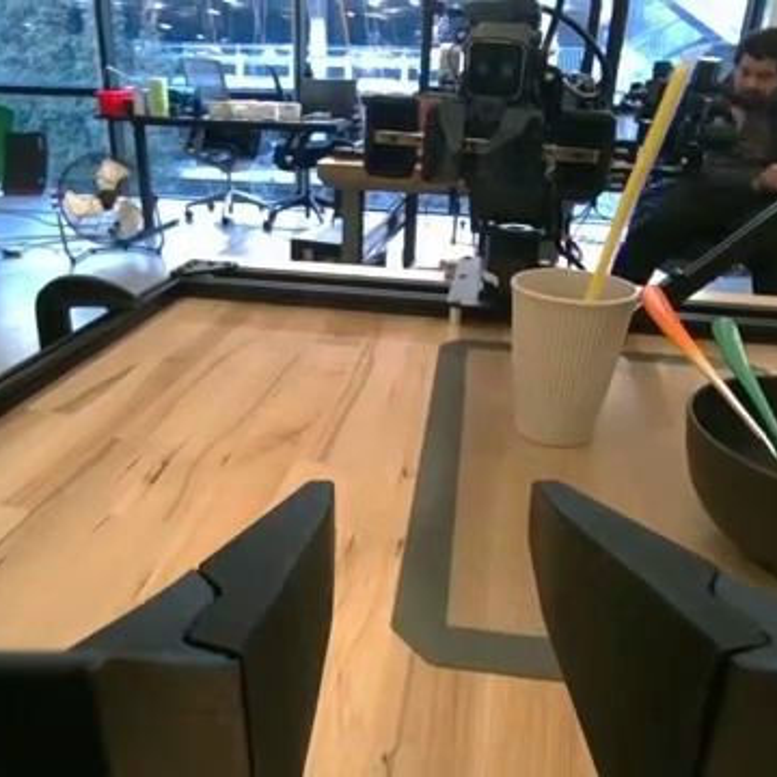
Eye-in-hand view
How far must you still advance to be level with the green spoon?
31 cm
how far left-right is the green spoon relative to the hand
right by 20 cm
